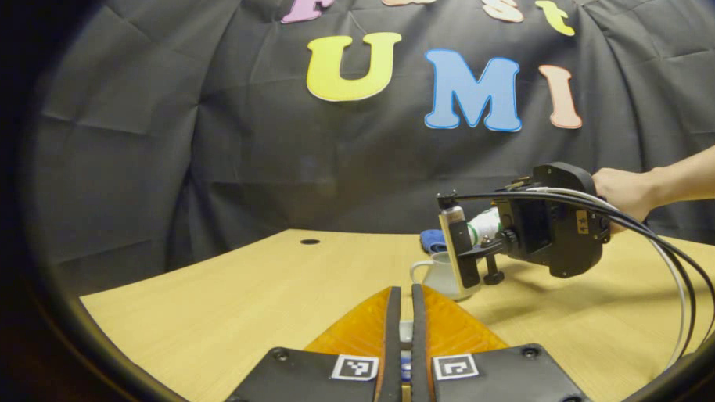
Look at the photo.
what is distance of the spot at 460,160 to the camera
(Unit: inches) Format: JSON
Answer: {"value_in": 30.6}
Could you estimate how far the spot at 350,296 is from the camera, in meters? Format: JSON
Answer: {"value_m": 0.417}
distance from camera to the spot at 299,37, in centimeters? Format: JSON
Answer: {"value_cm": 78.7}
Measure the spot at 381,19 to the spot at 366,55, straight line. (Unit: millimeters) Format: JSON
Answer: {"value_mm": 220}
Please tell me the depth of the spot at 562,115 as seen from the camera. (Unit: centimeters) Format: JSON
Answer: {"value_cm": 67.6}
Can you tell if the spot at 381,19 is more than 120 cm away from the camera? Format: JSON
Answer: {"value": false}
